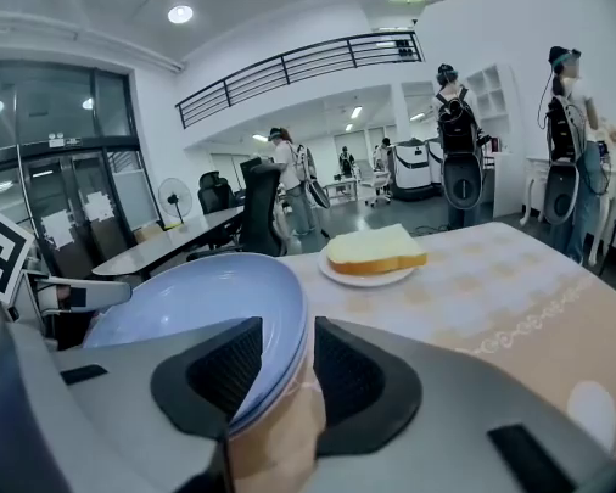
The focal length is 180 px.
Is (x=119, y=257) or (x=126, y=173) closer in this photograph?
(x=119, y=257)

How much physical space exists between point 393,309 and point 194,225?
1383mm

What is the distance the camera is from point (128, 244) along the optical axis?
2701 millimetres

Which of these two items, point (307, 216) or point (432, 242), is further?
point (307, 216)

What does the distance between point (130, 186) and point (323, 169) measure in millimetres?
5485

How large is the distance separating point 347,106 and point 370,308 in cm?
521.2

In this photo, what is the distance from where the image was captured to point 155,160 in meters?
3.046

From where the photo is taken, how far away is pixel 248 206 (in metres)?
0.745

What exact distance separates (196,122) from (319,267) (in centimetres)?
526.0

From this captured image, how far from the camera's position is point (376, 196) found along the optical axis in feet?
11.006

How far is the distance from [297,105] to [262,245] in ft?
12.217

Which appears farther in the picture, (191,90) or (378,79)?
(191,90)

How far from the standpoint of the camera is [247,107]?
329.0cm

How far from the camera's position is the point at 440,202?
2.673 metres

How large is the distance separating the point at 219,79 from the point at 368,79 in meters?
3.411

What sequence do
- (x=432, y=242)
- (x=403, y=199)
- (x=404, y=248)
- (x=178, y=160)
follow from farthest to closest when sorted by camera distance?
(x=178, y=160) → (x=403, y=199) → (x=432, y=242) → (x=404, y=248)

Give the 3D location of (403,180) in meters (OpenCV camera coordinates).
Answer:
(1.712, -1.128, 2.981)

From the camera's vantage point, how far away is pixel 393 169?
10.158 feet

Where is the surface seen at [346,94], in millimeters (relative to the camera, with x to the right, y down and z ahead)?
(881, -3153, 3116)

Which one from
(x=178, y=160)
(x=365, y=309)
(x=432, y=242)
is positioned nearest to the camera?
(x=365, y=309)

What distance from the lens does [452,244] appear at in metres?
0.283

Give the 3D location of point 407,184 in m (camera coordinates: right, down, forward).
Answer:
(1.768, -1.058, 2.967)

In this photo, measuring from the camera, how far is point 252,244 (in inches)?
35.35
